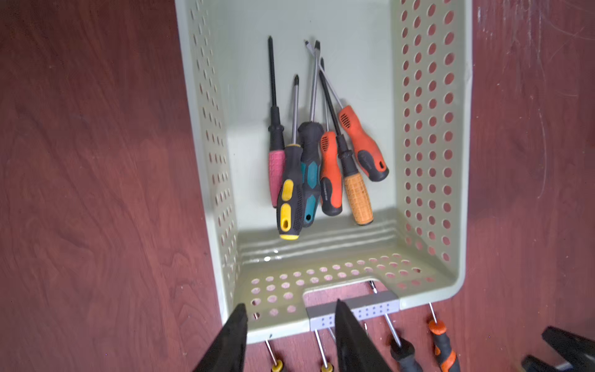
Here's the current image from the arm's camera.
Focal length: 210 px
Is the pointing axis of your fingers within 0.7 in of the orange-and-black screwdriver @ (331,185)? Reply YES or NO.
NO
I need to line up with the pale green perforated bin @ (395,48). How far sideways in inches?
4.5 in to the right
What's the camera depth reading for the orange-and-black screwdriver @ (331,185) in inches?
8.6 in
